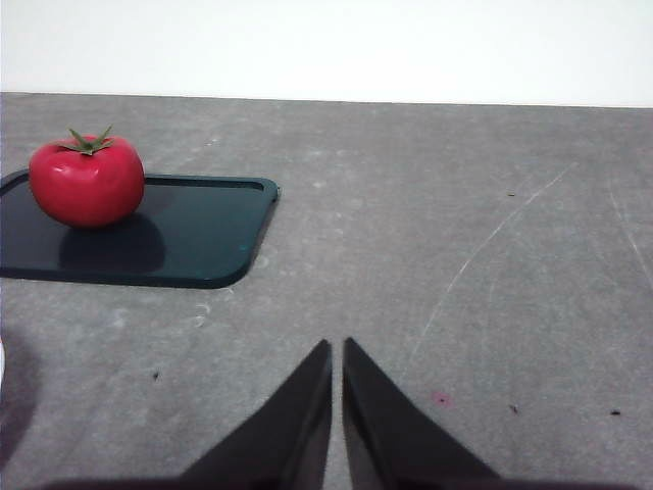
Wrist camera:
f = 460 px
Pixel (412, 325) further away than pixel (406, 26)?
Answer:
No.
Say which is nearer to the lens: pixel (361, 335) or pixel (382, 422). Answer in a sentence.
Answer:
Pixel (361, 335) and pixel (382, 422) differ in depth, and the closer of them is pixel (382, 422).
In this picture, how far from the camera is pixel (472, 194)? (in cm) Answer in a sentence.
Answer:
Pixel (472, 194) is at a depth of 44.7 centimeters.
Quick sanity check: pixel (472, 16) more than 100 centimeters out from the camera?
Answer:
No.
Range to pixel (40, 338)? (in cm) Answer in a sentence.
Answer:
Pixel (40, 338) has a depth from the camera of 28.4 centimeters.
